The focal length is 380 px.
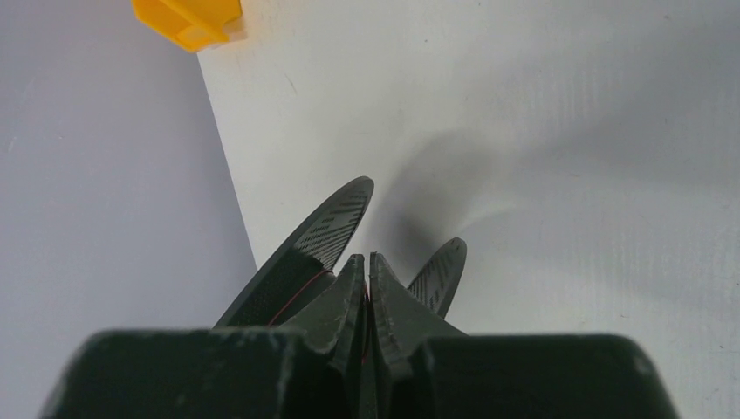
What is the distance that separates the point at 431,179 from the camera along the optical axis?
0.252m

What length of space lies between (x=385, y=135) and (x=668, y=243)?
7.03 inches

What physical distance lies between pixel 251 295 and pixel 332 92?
0.188 m

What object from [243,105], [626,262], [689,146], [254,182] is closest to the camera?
[689,146]

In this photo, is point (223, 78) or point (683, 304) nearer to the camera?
point (683, 304)

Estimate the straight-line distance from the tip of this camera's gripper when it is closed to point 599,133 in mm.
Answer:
115

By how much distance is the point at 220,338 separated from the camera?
0.107ft

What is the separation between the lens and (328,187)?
0.360m

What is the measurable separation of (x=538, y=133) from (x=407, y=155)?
97 millimetres

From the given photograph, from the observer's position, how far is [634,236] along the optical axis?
0.543 feet

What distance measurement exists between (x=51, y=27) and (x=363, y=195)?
0.525 metres

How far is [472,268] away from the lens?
9.76 inches

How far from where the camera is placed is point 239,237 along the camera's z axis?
666 millimetres

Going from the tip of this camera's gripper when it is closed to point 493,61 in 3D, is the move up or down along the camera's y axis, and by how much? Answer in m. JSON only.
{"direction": "up", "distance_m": 0.095}

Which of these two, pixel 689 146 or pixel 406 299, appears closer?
pixel 406 299

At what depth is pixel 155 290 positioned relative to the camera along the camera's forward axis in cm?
59.8

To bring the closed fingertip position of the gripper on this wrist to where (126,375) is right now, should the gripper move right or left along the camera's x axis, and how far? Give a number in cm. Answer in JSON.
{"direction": "left", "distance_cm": 1.9}

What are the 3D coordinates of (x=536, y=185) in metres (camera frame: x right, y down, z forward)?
(0.086, -0.014, 0.195)

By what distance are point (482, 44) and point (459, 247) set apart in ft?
0.414

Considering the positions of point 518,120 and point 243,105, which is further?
point 243,105

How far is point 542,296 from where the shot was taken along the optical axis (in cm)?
21.2

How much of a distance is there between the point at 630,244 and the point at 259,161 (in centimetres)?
40.8

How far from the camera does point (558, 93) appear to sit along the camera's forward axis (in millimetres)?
172

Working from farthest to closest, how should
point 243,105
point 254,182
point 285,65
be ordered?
point 254,182
point 243,105
point 285,65

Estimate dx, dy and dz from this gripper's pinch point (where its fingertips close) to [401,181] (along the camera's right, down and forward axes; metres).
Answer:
(0.024, -0.041, 0.126)

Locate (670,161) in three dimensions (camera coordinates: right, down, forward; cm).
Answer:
(11.8, -2.0, 14.7)

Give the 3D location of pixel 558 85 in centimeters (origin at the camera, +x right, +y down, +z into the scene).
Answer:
(8.5, -5.8, 17.1)
